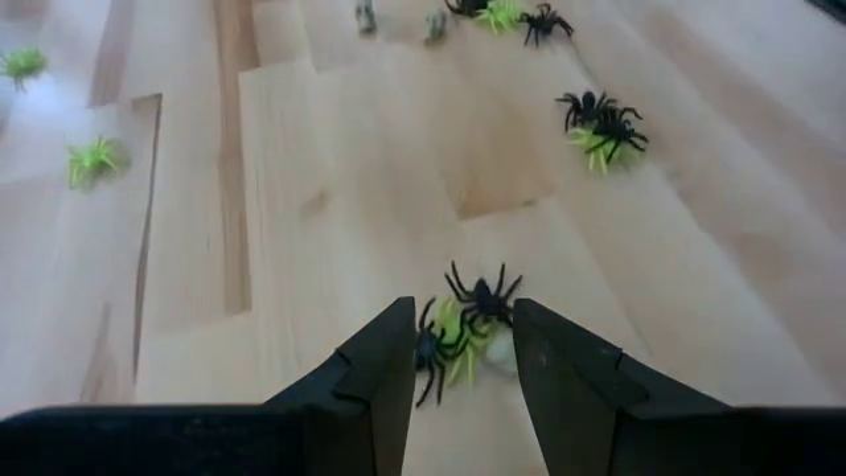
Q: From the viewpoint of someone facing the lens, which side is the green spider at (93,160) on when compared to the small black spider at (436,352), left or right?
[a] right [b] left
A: a
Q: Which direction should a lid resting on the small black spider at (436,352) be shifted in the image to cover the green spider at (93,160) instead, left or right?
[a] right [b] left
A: b
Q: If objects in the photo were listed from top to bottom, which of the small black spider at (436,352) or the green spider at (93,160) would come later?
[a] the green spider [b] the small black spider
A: b
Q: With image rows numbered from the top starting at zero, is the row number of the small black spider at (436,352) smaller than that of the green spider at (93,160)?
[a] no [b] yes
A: a
